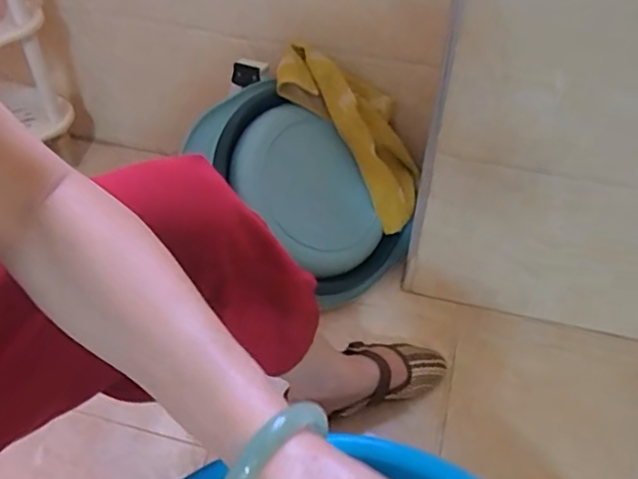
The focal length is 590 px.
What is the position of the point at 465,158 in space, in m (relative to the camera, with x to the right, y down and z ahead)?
(0.200, -0.110, 0.802)

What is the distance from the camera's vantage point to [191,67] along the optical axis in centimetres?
107.3

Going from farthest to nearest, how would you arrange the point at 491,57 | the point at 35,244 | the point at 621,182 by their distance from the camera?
1. the point at 621,182
2. the point at 491,57
3. the point at 35,244

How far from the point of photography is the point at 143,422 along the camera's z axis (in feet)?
2.673

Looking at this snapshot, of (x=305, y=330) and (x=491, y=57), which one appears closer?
(x=305, y=330)

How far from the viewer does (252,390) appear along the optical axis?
0.286m

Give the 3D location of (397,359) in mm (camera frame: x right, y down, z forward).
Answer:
(112, 172, 842)

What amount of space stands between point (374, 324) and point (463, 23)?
47.6 centimetres

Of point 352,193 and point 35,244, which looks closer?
point 35,244

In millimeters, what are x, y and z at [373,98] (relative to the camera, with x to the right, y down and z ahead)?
(92, -236, 987)

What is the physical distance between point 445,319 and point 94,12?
2.746 feet

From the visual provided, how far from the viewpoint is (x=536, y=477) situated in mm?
758

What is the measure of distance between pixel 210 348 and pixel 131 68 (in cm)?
96.6

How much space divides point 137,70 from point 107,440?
683 millimetres

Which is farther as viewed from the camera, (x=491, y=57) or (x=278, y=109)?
(x=278, y=109)

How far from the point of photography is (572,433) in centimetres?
79.4

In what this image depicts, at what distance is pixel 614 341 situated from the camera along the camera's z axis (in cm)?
94.3

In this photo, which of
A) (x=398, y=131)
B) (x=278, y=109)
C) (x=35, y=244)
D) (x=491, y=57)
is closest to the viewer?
(x=35, y=244)

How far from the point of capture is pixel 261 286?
542mm

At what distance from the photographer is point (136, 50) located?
1103 millimetres

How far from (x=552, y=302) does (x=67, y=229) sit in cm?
79.5

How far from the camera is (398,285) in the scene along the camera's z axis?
1003mm

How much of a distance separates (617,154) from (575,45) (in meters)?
0.184
